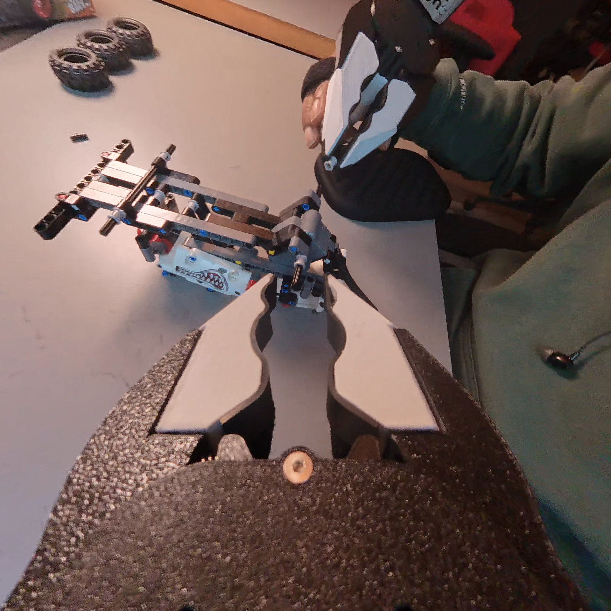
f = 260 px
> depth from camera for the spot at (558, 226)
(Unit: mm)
around 275 millimeters
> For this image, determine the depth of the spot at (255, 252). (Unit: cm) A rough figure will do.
around 20 centimeters
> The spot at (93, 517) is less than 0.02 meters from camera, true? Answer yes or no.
no
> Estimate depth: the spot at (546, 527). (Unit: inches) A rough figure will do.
around 7 inches
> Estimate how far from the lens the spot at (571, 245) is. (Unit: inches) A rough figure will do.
around 9 inches
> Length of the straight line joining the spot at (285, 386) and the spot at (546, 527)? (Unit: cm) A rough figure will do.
around 21 centimeters
